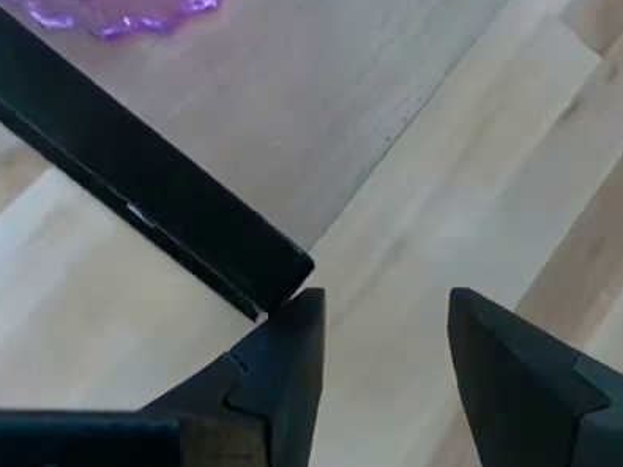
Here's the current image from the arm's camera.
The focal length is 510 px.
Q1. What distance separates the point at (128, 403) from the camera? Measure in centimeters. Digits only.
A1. 24.1

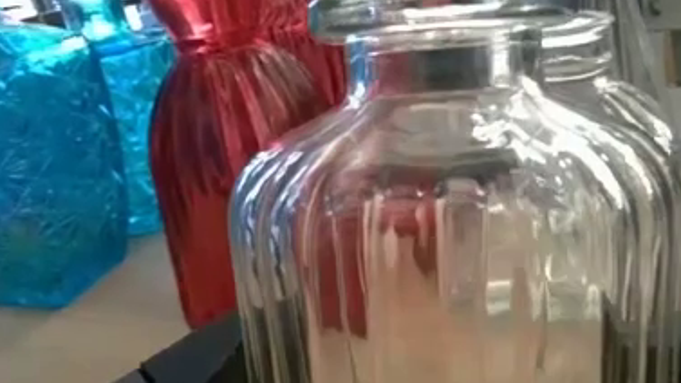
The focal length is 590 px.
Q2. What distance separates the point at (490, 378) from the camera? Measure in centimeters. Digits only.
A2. 7.2

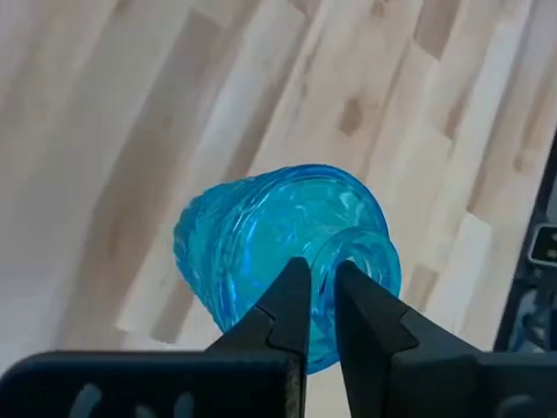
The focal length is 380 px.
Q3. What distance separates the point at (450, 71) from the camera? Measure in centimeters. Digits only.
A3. 36.9

